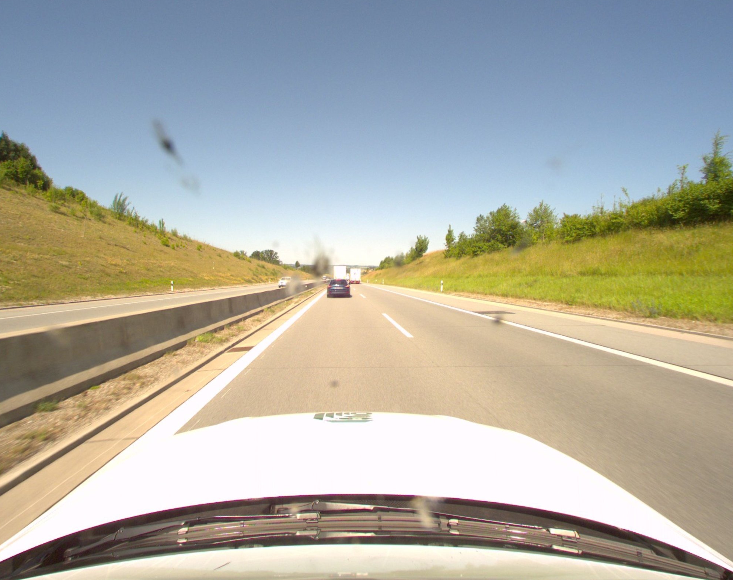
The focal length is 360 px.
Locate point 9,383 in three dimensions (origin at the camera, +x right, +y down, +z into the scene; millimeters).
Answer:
(-3829, 985, 3563)

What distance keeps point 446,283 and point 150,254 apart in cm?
3923

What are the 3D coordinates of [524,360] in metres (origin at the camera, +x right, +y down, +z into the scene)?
(2.79, 1.23, 6.69)

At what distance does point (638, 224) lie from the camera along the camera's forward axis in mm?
25686

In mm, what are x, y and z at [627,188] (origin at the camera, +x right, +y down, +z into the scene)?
(17031, -6613, 24778)

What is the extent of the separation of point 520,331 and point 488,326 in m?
1.19

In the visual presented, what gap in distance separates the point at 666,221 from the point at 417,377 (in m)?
24.3

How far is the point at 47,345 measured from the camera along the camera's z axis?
4.12 m

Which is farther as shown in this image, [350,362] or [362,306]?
[362,306]

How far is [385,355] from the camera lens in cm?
703

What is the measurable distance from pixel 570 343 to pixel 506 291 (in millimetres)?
16490

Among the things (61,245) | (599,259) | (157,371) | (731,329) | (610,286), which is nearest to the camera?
(157,371)

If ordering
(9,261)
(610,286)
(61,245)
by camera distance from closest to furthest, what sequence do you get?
(610,286), (9,261), (61,245)

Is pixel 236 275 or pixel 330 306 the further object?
pixel 236 275

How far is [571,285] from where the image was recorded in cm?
1974

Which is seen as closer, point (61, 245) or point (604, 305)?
point (604, 305)

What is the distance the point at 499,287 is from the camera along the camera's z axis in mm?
26494

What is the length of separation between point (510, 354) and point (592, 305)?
11.3m

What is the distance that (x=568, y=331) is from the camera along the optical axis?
10.1 metres

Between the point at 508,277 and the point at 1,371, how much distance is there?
1162 inches

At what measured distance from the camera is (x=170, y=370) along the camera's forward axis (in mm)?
5753

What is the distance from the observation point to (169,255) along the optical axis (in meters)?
54.1

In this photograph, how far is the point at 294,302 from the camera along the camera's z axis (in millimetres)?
21723
